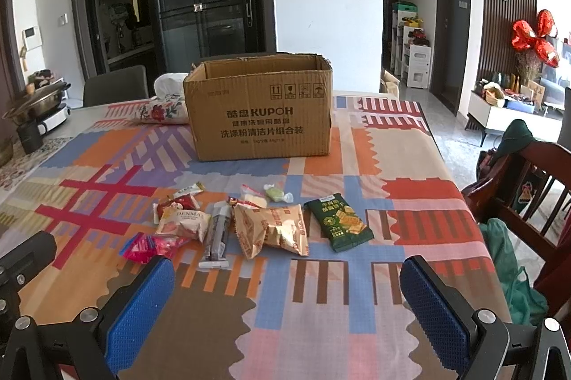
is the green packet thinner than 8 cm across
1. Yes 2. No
1.
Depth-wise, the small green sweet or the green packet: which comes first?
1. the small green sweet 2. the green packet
2.
